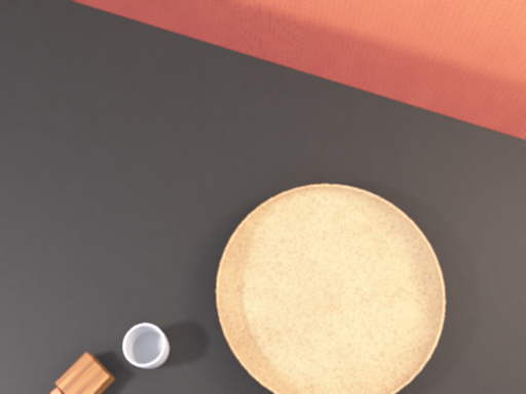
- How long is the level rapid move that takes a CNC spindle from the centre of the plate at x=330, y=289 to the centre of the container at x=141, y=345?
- 201mm
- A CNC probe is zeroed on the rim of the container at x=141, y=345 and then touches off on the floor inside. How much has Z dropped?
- 32mm
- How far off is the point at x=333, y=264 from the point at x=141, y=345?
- 227mm
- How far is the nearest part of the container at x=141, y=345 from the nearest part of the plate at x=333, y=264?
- 59mm
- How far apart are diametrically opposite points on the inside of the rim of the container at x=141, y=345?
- 39mm
